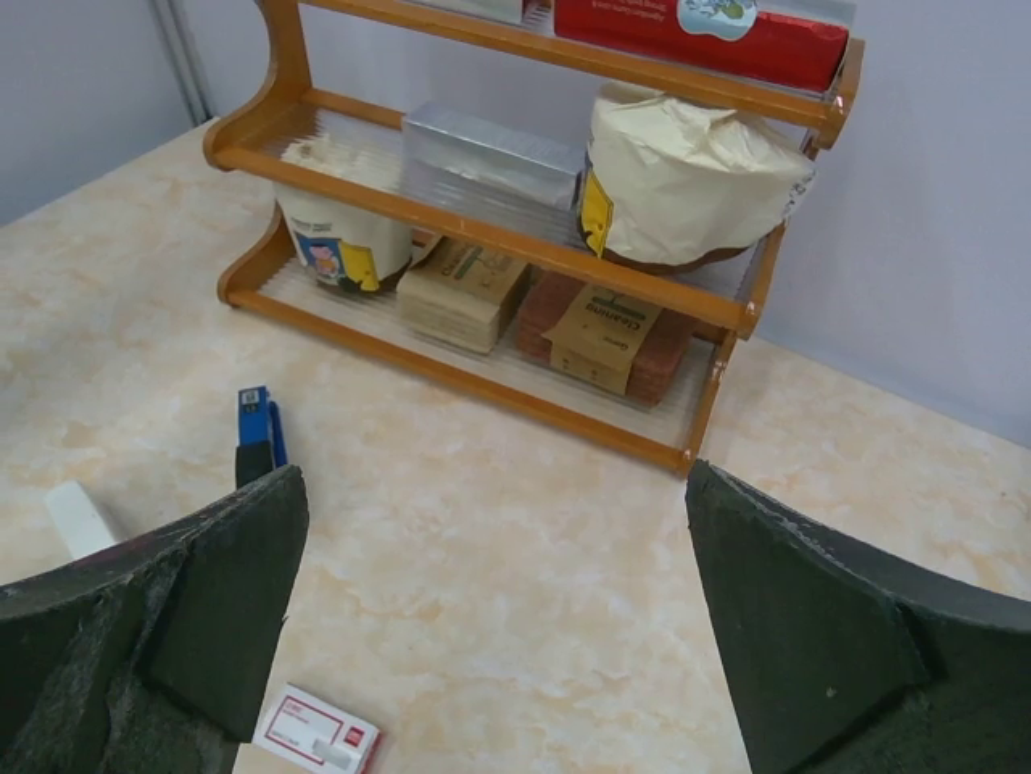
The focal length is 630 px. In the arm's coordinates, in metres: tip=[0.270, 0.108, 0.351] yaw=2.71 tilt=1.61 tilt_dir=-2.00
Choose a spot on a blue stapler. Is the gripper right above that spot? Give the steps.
Blue stapler: at (263, 447)
Going straight down, the gripper lands: below the image
Offset right in the image ≈ -0.171 m
Offset up in the image ≈ 0.208 m
Image right, in the arm's axes = (cos(yaw), sin(yaw)) = (cos(2.71), sin(2.71)) = (-0.908, 0.418)
Image up, in the arm's axes = (-sin(yaw), cos(yaw)) = (-0.418, -0.908)
Move = offset right × image right + offset up × image up = -0.171 × (-0.908, 0.418) + 0.208 × (-0.418, -0.908) = (0.068, -0.260) m
New position = tip + move = (0.270, 0.108) + (0.068, -0.260) = (0.338, -0.152) m
Length of the move = √(0.068² + (-0.260)²) = 0.269 m
Lined up (within 0.02 m)? 0.269 ≥ 0.02, so no
